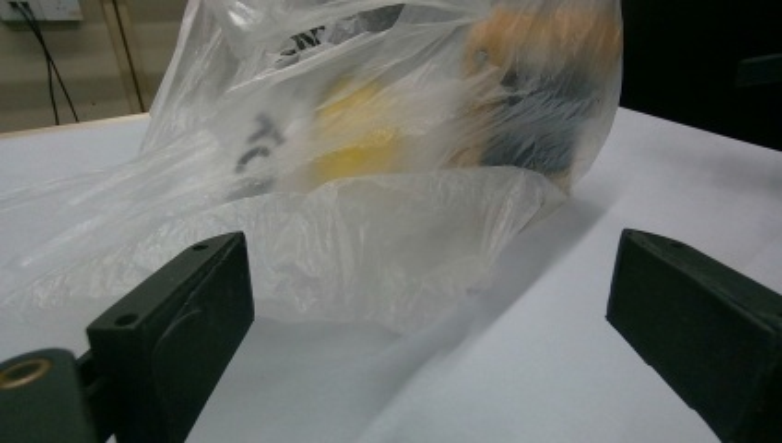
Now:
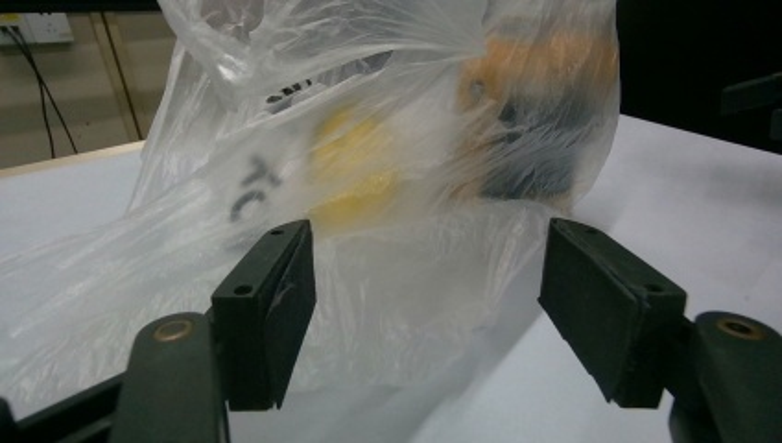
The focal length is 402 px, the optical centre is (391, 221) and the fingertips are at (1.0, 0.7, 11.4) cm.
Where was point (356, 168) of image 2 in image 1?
[360, 125]
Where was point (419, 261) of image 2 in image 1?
[418, 210]
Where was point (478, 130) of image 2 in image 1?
[480, 92]
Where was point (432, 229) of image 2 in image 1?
[432, 181]
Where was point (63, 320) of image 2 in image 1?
[73, 250]
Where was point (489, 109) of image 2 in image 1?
[492, 74]
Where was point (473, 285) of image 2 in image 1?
[470, 239]
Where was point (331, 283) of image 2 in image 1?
[331, 221]
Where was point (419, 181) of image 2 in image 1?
[421, 138]
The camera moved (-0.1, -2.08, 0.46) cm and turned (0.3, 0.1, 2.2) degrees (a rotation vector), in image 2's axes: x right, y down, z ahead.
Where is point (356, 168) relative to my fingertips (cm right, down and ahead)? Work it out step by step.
In image 1: (360, 125)
Lens distortion: small
With the camera's turn undone = (360, 125) rotated by (-0.3, -0.1, -2.2) degrees = (356, 128)
Shift in y = 128 - 168 = -40 px
Pixels from centre = 128 - 221 = -93 px
Depth = (focal length * move down - pixels from centre * move ahead) / shift = (402 * (-2.08) - (-93) * 0.46) / (-40) = (-836.16 - (-42.78)) / (-40) = -793.38 / (-40) = 19.8 cm
Right of the camera = (x - centre x) * depth / focal length = (356 - 391) * 19.8 / 402 = -1.7 cm
Down from the camera = (y - centre y) * depth / focal length = (168 - 221) * 19.8 / 402 = -2.6 cm
From the fingertips = (right, down, depth) - fingertips = (-1.7, -2.6, 19.8) - (1.0, 0.7, 11.4) = (-2.7, -3.3, 8.4) cm
Between the fingers? no
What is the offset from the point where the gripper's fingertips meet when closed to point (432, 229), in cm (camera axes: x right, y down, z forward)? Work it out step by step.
In image 1: (432, 181)
Lens distortion: small
With the camera's turn undone = (432, 181) rotated by (-0.3, -0.1, -2.2) degrees = (430, 182)
Shift in y = 182 - 229 = -47 px
Pixels from centre = 182 - 221 = -39 px
Depth = (focal length * move down - pixels from centre * move ahead) / shift = (402 * (-2.08) - (-39) * 0.46) / (-47) = (-836.16 - (-17.94)) / (-47) = -818.22 / (-47) = 17.4 cm
Right of the camera = (x - centre x) * depth / focal length = (432 - 391) * 17.4 / 402 = 1.8 cm
Down from the camera = (y - centre y) * depth / focal length = (229 - 221) * 17.4 / 402 = 0.3 cm
From the fingertips = (right, down, depth) - fingertips = (1.8, 0.3, 17.4) - (1.0, 0.7, 11.4) = (0.8, -0.4, 6.0) cm
Between the fingers? no
